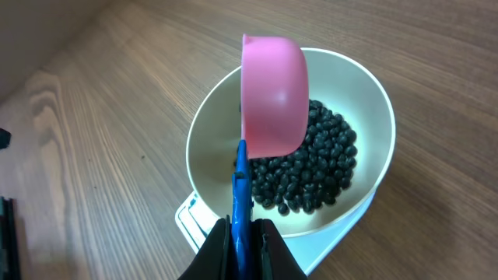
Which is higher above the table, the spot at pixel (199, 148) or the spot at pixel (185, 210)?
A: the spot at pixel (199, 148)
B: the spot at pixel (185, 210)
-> A
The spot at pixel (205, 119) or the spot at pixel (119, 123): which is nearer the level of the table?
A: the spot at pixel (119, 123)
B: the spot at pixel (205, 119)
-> A
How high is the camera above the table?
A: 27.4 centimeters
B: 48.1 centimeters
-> A
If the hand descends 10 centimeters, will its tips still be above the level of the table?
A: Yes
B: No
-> A
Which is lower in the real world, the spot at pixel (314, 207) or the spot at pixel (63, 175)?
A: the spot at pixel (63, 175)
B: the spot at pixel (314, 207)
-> A
